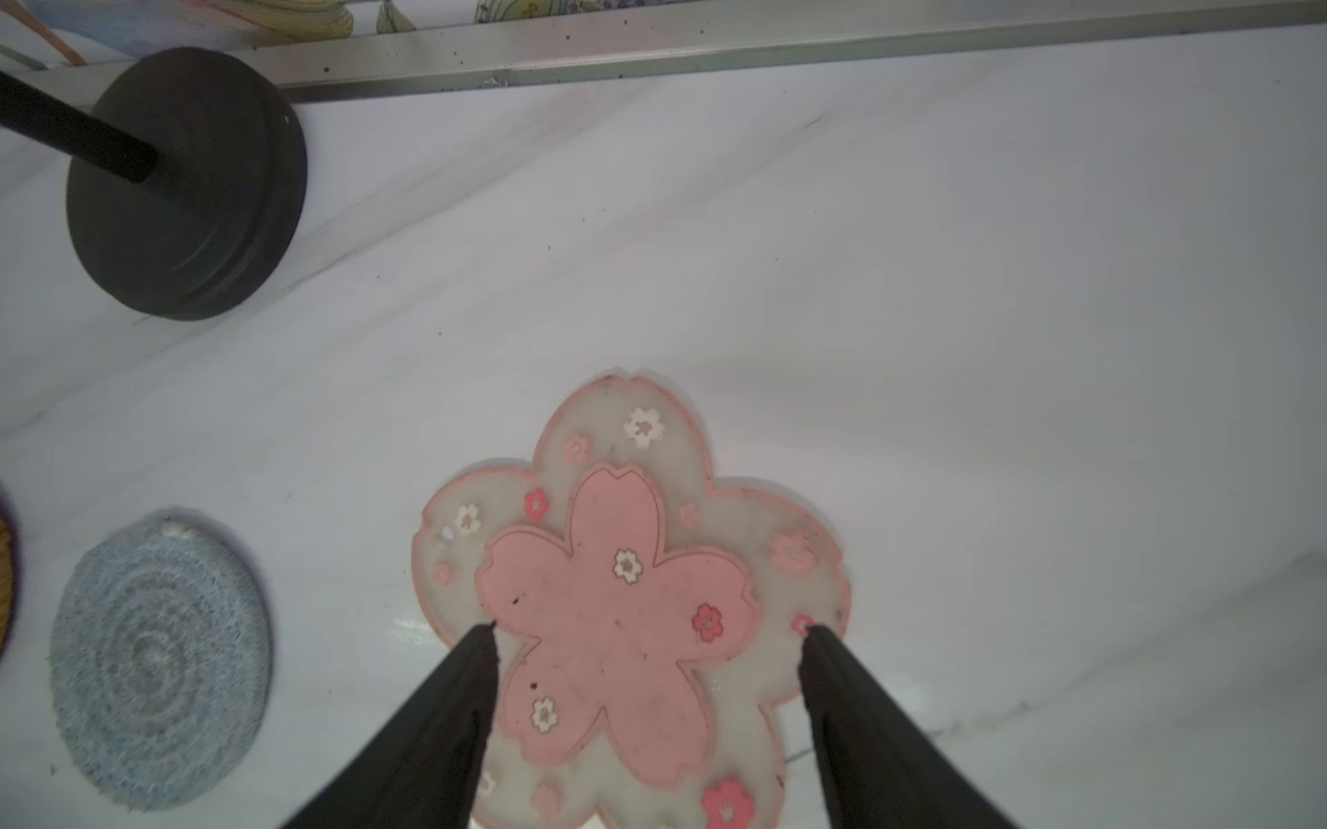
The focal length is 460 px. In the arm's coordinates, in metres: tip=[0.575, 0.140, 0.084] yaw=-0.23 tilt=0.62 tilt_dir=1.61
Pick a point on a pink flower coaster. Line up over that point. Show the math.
Pink flower coaster: at (652, 582)
Where the gripper would land: (676, 575)
Gap right in the picture ~ -0.009 m
Gap up in the picture ~ -0.002 m
Picture right, in the arm's axes = (cos(yaw), sin(yaw)) = (cos(-0.23), sin(-0.23)) = (0.974, -0.228)
Picture up, in the arm's axes = (-sin(yaw), cos(yaw)) = (0.228, 0.974)
Move = gap right * picture right + gap up * picture up = -0.009 * (0.974, -0.228) + (-0.002) * (0.228, 0.974) = (-0.009, 0.000) m
Goal = tip + move = (0.575, 0.140) + (-0.009, 0.000) = (0.566, 0.140) m
Length of the move = sqrt((-0.009)**2 + 0.000**2) = 0.009 m
Already lined up (within 0.02 m)? 0.009 < 0.02, so yes
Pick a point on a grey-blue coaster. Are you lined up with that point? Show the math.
Grey-blue coaster: at (159, 637)
Where the gripper would land: (676, 575)
Gap right in the picture ~ -0.213 m
Gap up in the picture ~ -0.031 m
Picture right, in the arm's axes = (cos(yaw), sin(yaw)) = (cos(-0.23), sin(-0.23)) = (0.974, -0.228)
Picture up, in the arm's axes = (-sin(yaw), cos(yaw)) = (0.228, 0.974)
Move = gap right * picture right + gap up * picture up = -0.213 * (0.974, -0.228) + (-0.031) * (0.228, 0.974) = (-0.215, 0.018) m
Goal = tip + move = (0.575, 0.140) + (-0.215, 0.018) = (0.360, 0.158) m
Length of the move = sqrt((-0.215)**2 + 0.018**2) = 0.216 m
Lined up (within 0.02 m)? 0.216 >= 0.02, so no
